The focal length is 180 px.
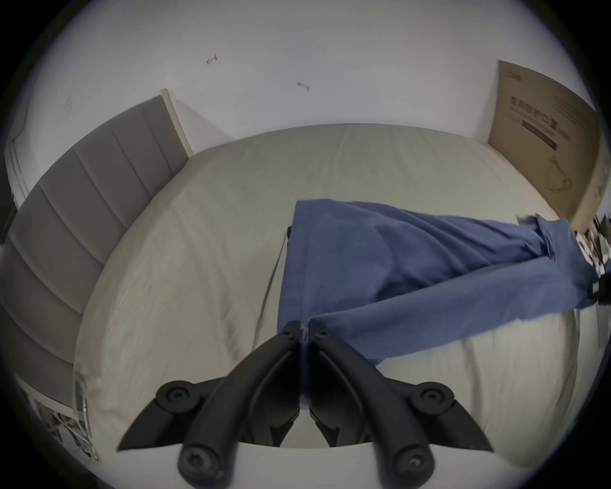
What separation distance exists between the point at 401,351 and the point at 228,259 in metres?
0.24

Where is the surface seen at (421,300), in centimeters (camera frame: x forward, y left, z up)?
(13.8, -10.6, -5.0)

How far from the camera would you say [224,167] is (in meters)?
0.47

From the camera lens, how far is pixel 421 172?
326 mm

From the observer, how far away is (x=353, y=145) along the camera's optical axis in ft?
1.44

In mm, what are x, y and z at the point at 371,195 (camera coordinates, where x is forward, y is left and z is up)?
(289, -112, 85)

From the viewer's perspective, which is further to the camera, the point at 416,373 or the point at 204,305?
the point at 204,305

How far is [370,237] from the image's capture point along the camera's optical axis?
0.18 m

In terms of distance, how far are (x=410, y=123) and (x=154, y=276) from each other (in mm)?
947

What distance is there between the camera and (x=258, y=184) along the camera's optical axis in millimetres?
360

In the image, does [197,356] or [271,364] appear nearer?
[271,364]

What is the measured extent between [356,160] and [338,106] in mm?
391

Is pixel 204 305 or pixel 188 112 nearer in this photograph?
pixel 204 305

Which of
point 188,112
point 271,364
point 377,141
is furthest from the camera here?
point 188,112

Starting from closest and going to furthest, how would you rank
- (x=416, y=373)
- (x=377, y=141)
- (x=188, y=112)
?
(x=416, y=373), (x=377, y=141), (x=188, y=112)

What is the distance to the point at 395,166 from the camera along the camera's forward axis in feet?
1.13

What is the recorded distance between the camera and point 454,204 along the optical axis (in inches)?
9.97

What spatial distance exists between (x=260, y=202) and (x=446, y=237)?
0.30 m

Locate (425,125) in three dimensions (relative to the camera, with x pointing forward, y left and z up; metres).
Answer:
(0.544, -0.508, 0.505)

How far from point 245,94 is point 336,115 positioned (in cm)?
37.9

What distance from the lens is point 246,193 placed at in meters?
0.35

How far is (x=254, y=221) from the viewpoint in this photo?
28.4cm

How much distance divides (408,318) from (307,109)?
0.75 metres
